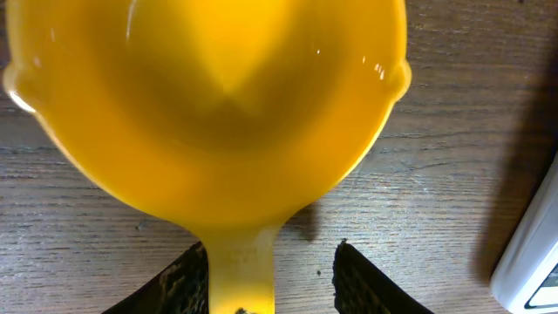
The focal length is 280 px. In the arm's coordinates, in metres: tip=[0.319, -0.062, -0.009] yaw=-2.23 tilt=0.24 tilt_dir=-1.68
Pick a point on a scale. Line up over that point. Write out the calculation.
Scale: pixel (524, 284)
Going straight down, the gripper lands at: (272, 244)
Error right in the picture: about 0.103 m
Error up in the picture: about -0.024 m
Picture right, in the arm's axes = (cos(yaw), sin(yaw)) = (cos(-2.23), sin(-2.23)) = (-0.612, -0.790)
Picture up, in the arm's axes = (-sin(yaw), cos(yaw)) = (0.790, -0.612)
Move = error right * picture right + error up * picture up = 0.103 * (-0.612, -0.790) + (-0.024) * (0.790, -0.612) = (-0.082, -0.067) m
Goal = tip + move = (0.319, -0.062) + (-0.082, -0.067) = (0.237, -0.129) m
Distance to move = sqrt((-0.082)^2 + (-0.067)^2) = 0.106 m
Lined up before the move (within 0.02 m)? 0.106 >= 0.02, so no
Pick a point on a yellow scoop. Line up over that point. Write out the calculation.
Yellow scoop: pixel (212, 101)
Going straight down, the gripper lands at: (272, 244)
Error right in the picture: about -0.018 m
Error up in the picture: about 0.052 m
Picture right, in the arm's axes = (cos(yaw), sin(yaw)) = (cos(-2.23), sin(-2.23)) = (-0.612, -0.790)
Picture up, in the arm's axes = (-sin(yaw), cos(yaw)) = (0.790, -0.612)
Move = error right * picture right + error up * picture up = -0.018 * (-0.612, -0.790) + 0.052 * (0.790, -0.612) = (0.052, -0.018) m
Goal = tip + move = (0.319, -0.062) + (0.052, -0.018) = (0.371, -0.080) m
Distance to move = sqrt(0.052^2 + (-0.018)^2) = 0.055 m
Lined up before the move (within 0.02 m)? 0.055 >= 0.02, so no
